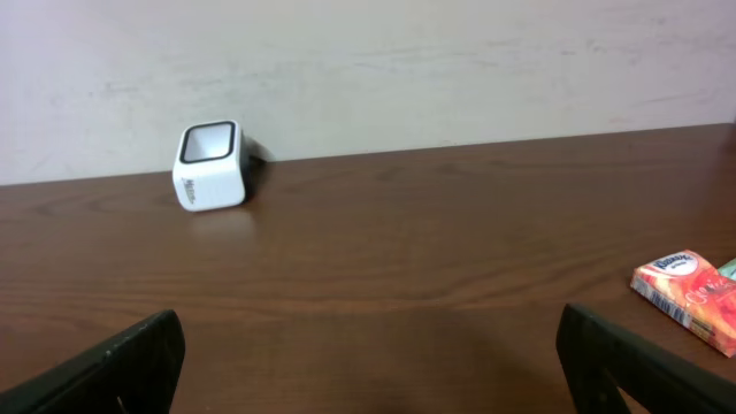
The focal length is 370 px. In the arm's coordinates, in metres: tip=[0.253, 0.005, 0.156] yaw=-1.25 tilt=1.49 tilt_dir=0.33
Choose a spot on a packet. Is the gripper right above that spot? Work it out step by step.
Packet: at (681, 283)
Spot straight below the gripper: below the image
Gap right in the image ≈ 0.220 m
Gap up in the image ≈ 0.148 m
Image right, in the arm's axes = (cos(yaw), sin(yaw)) = (cos(-1.25), sin(-1.25)) = (0.315, -0.949)
Image up, in the arm's axes = (-sin(yaw), cos(yaw)) = (0.949, 0.315)
Move = gap right · image right + gap up · image up = 0.220 · (0.315, -0.949) + 0.148 · (0.949, 0.315) = (0.210, -0.162) m
New position = tip + move = (0.253, 0.005) + (0.210, -0.162) = (0.463, -0.157) m
Distance to move = √(0.210² + (-0.162)²) = 0.265 m
Lined up (within 0.02 m)? 0.265 ≥ 0.02, so no
